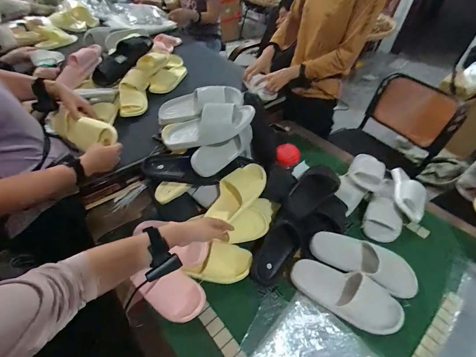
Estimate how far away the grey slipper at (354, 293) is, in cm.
64.6
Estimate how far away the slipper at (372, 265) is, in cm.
70.1
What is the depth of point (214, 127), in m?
0.690
